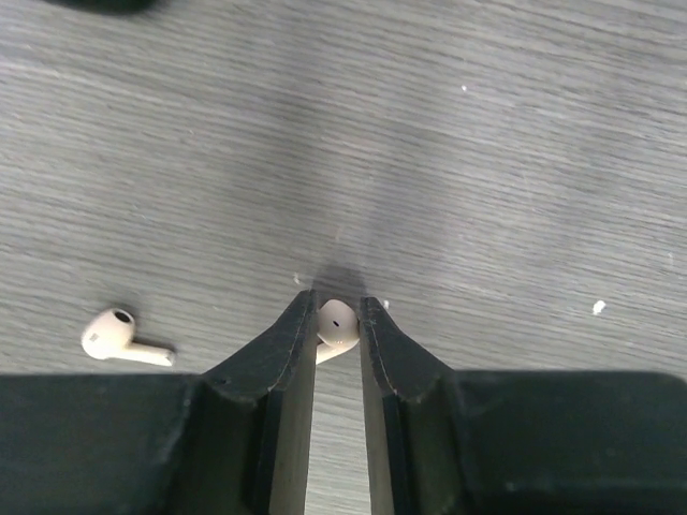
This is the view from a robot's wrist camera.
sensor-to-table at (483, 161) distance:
0.14 m
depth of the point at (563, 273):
0.15 m
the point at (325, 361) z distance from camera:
0.16 m
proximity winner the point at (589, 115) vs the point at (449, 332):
the point at (589, 115)
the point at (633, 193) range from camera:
0.14 m
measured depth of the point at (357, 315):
0.16 m
